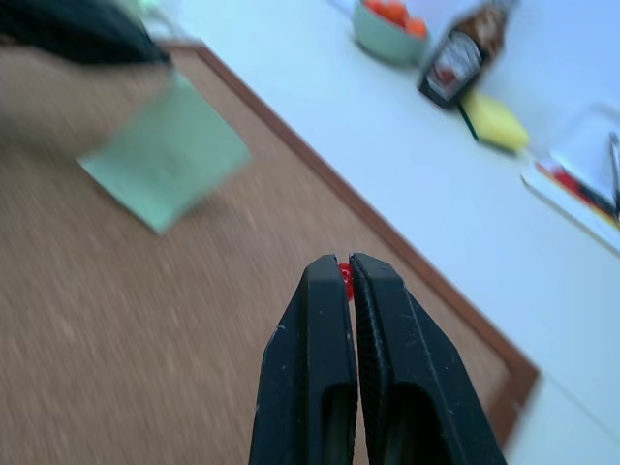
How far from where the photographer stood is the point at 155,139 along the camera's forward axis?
0.21m

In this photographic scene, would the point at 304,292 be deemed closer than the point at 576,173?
Yes

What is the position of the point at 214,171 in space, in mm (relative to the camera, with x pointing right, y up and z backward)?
(-50, 34, -211)

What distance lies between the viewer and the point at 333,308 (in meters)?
0.07

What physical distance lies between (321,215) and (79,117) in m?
0.17

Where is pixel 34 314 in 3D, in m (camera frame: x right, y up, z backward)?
(-0.108, -0.033, -0.150)

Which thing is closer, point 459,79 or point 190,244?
point 190,244

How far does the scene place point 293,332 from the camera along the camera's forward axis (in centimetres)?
7.1

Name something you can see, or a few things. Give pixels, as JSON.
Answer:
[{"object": "red pushpin", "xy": [347, 279]}]

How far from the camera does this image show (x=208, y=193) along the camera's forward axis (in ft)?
0.77

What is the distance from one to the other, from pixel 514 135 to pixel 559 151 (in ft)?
0.26

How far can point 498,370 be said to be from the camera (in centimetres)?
22.3

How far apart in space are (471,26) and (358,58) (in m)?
0.15

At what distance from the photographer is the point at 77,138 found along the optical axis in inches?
8.85

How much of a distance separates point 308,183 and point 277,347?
221 millimetres

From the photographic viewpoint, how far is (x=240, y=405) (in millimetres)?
156

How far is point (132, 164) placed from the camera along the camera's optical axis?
0.697 feet

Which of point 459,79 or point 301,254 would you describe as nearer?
point 301,254
